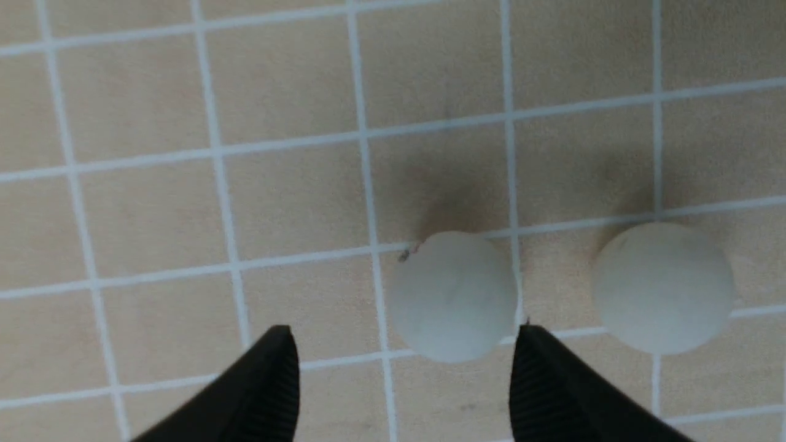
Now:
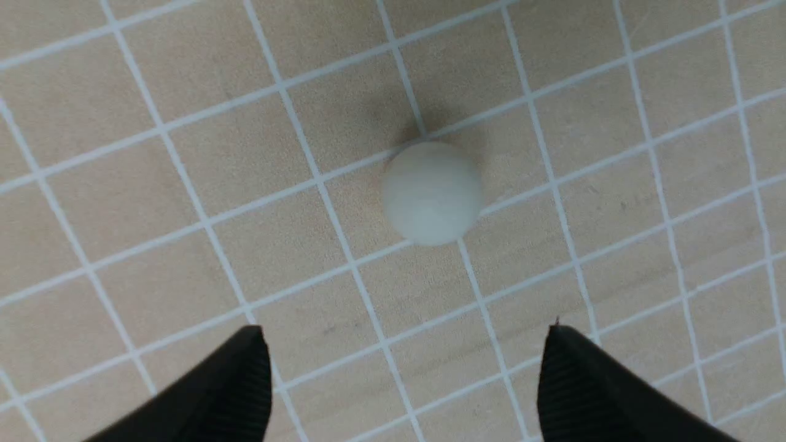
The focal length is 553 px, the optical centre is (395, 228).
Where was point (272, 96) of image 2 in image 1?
[495, 125]
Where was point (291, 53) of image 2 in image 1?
[533, 80]
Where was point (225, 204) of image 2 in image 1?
[405, 233]
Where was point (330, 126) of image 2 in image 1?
[549, 175]
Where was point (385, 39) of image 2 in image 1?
[650, 89]
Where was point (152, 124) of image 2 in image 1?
[355, 126]
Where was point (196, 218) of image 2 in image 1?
[366, 242]
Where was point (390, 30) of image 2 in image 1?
[659, 80]
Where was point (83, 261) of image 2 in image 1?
[239, 255]
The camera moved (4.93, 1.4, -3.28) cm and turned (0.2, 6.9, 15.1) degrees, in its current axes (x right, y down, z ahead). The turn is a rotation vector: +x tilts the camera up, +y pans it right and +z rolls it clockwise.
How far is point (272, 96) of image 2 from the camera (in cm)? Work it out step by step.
Same point in image 1: (495, 125)
Lens distortion: small
Corrected for the turn = (495, 125) rotated by (-0.2, -6.9, -15.1) degrees = (399, 115)
Disparity in x = 399 - 272 = 127 px
Pixels from centre = 399 - 395 = 4 px
Depth = (focal length · move right - pixels from centre · move ahead) / disparity = (553 · 4.93 - 4 · (-3.28)) / 127 = (2726.29 - (-13.12)) / 127 = 2739.41 / 127 = 21.6 cm
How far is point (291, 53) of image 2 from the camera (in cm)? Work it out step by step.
Same point in image 1: (533, 80)
Lens distortion: small
Corrected for the turn = (533, 80) rotated by (-0.2, -6.9, -15.1) degrees = (423, 63)
Disparity in x = 423 - 291 = 132 px
Pixels from centre = 423 - 395 = 28 px
Depth = (focal length · move right - pixels from centre · move ahead) / disparity = (553 · 4.93 - 28 · (-3.28)) / 132 = (2726.29 - (-91.84)) / 132 = 2818.13 / 132 = 21.3 cm
